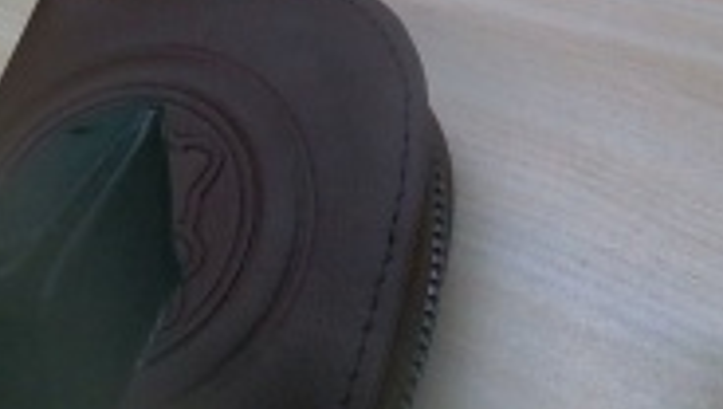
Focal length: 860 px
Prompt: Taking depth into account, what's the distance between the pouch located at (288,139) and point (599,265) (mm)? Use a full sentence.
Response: The distance from the pouch located at (288,139) to point (599,265) is 57 mm.

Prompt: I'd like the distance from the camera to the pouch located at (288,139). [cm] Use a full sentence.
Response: The pouch located at (288,139) has a depth from the camera of 13.5 cm.

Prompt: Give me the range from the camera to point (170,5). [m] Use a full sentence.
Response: Point (170,5) has a depth from the camera of 0.152 m.

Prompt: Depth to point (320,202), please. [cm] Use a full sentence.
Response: The range from the camera to point (320,202) is 12.9 cm.

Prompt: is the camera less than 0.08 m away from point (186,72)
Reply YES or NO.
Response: NO

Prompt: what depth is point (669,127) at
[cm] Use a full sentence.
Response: Point (669,127) lies at roughly 15.3 cm from the camera.

